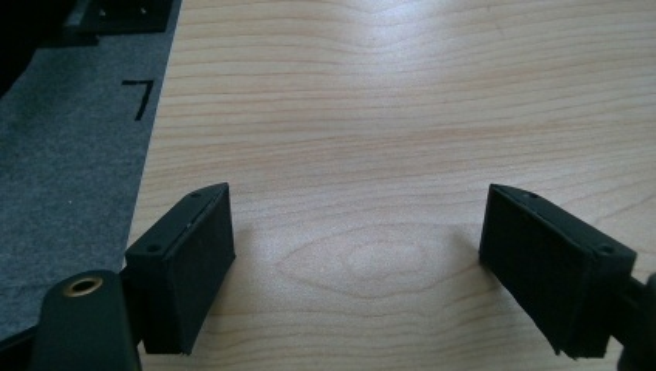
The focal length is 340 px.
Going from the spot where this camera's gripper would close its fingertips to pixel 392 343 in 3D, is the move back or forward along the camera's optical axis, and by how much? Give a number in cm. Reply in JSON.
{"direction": "back", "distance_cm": 2.4}

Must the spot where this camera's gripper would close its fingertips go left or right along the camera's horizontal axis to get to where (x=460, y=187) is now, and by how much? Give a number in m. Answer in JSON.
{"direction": "right", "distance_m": 0.035}

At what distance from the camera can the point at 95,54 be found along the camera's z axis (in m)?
1.09

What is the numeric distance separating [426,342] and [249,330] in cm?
4.8

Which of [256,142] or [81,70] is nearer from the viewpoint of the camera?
[256,142]

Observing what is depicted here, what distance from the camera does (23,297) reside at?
2.397 ft

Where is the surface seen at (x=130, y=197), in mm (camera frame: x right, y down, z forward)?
(-501, 29, 847)

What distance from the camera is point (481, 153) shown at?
0.391 ft

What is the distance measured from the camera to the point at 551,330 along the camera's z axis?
67 mm

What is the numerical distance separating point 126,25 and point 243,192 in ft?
4.31

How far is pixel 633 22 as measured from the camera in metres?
0.15

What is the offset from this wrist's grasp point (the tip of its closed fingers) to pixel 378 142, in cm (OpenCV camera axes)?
(0.8, -2.3, 0.8)

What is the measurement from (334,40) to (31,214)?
3.298 feet

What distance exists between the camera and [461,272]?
0.10 metres

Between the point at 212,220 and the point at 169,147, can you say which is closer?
the point at 212,220

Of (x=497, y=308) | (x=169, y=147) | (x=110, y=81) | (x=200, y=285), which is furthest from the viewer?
(x=110, y=81)

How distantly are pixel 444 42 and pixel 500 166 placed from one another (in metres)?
0.07

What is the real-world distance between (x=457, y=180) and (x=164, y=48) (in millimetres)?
1239

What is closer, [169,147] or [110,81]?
[169,147]

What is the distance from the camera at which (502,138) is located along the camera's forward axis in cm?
12.2

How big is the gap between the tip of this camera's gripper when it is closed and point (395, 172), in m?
0.02

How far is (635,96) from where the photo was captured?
0.13m

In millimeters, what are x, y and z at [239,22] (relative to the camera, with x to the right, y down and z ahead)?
(-41, -76, 154)

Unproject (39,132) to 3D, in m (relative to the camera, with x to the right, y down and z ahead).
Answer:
(-0.816, -0.152, 0.942)

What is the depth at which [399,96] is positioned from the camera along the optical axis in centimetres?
13.2

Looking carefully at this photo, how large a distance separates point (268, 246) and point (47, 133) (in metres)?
1.15

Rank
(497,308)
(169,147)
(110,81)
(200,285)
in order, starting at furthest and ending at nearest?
1. (110,81)
2. (169,147)
3. (497,308)
4. (200,285)
